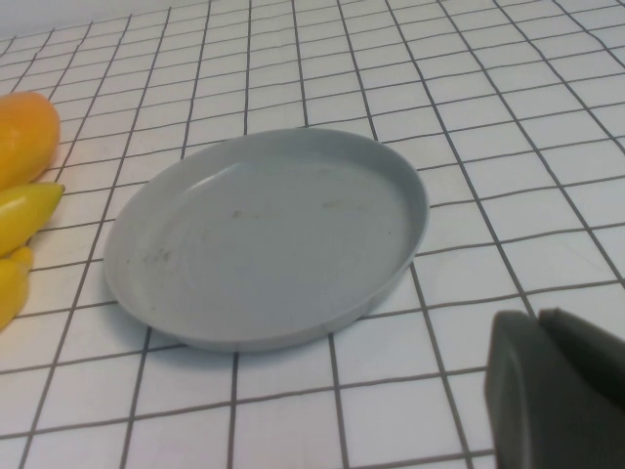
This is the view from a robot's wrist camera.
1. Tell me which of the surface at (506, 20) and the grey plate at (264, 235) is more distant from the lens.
surface at (506, 20)
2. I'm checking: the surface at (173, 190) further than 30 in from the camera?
No
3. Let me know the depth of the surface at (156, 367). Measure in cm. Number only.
30.0
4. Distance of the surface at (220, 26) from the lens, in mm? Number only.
644
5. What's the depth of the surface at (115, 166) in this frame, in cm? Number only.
45.7
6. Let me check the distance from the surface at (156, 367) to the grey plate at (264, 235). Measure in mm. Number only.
104
